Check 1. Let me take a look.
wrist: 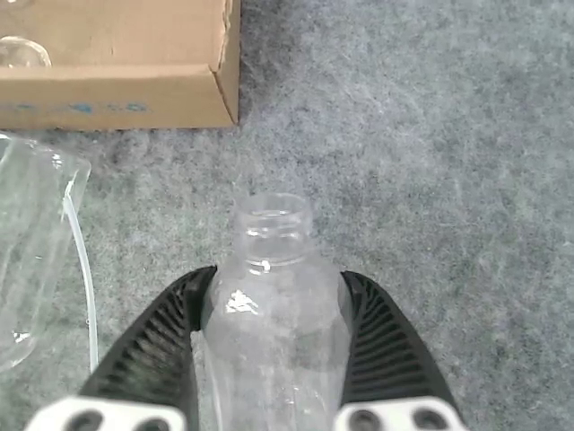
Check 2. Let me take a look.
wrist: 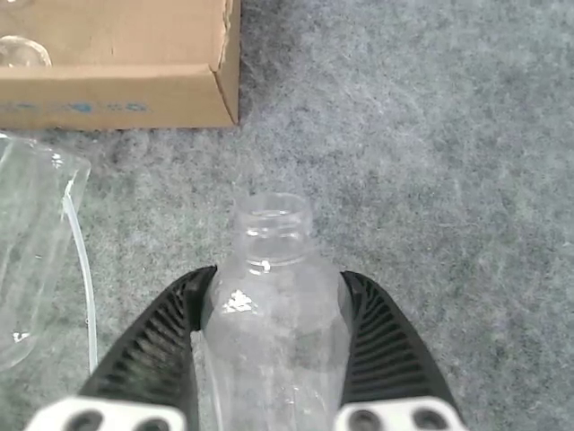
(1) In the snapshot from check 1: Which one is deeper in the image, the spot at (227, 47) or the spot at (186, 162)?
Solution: The spot at (186, 162).
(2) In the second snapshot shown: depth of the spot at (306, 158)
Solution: Roughly 19.0cm.
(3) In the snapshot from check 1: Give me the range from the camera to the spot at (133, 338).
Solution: Roughly 9.7cm.
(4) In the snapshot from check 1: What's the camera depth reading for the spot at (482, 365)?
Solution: Roughly 17.3cm.
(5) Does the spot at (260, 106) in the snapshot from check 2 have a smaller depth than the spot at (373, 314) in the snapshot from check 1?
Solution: No.
